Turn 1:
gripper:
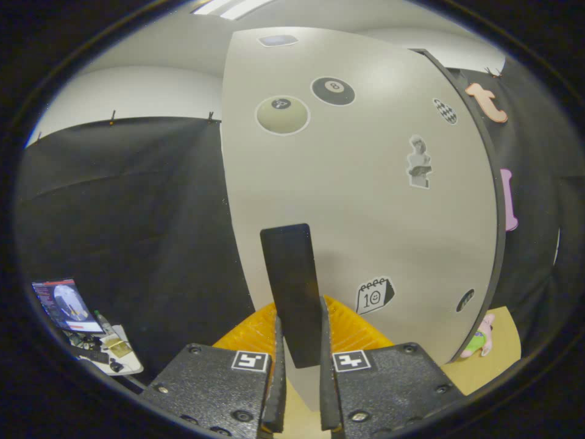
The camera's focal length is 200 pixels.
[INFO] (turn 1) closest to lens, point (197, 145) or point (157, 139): Point (157, 139)
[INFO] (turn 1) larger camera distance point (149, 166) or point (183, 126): Point (183, 126)
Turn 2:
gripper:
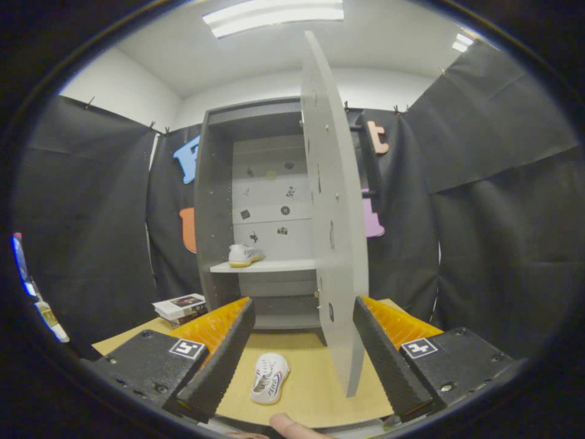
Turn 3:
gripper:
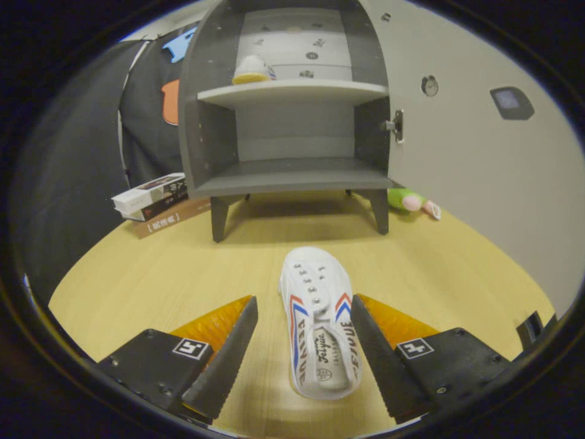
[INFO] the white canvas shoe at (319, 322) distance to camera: 16 cm
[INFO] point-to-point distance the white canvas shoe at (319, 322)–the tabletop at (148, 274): 31 cm
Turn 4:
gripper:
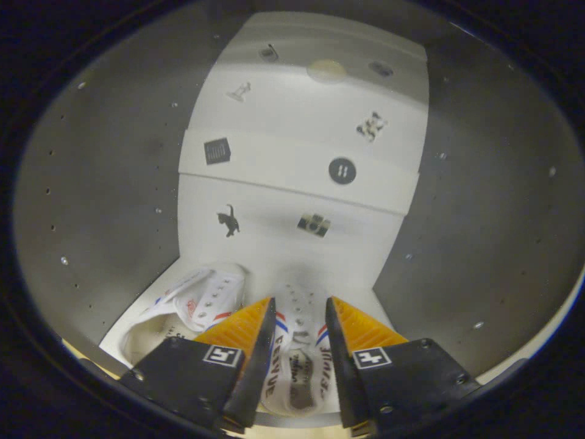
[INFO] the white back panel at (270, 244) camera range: 27 cm
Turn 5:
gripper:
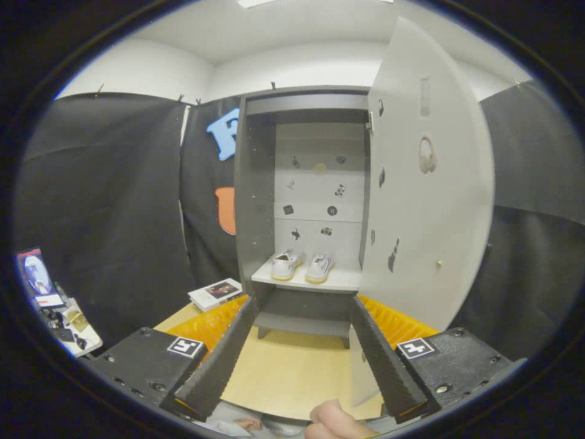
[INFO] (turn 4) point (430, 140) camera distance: 20 cm
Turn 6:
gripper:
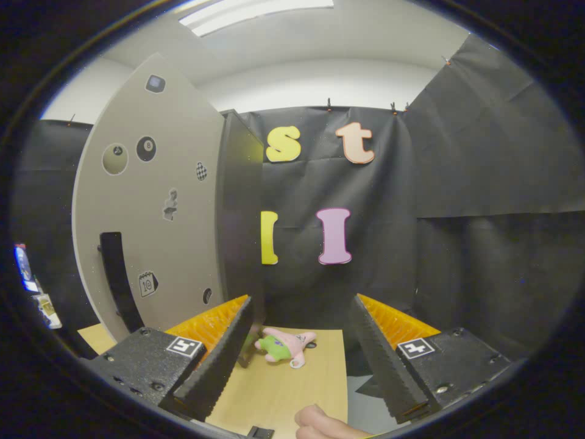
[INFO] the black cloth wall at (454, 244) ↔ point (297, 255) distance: 72 cm
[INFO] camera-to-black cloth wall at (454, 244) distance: 52 cm
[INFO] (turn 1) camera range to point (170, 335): 72 cm
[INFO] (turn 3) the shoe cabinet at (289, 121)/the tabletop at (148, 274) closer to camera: The tabletop
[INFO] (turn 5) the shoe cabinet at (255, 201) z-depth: 63 cm
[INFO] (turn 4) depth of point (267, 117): 21 cm
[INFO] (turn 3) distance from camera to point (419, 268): 26 cm
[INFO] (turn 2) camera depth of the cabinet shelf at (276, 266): 55 cm
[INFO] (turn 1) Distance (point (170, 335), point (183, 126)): 137 cm
